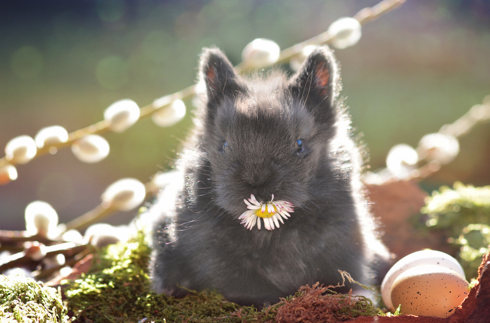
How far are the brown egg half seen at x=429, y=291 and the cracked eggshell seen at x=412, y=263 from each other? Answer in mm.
24
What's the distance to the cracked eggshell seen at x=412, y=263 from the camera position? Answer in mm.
235
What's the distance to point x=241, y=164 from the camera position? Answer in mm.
205
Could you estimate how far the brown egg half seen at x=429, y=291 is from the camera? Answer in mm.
213
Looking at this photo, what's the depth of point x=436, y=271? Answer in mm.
217
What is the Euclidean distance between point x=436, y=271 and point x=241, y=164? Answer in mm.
98
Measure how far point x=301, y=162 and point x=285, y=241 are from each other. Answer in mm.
37
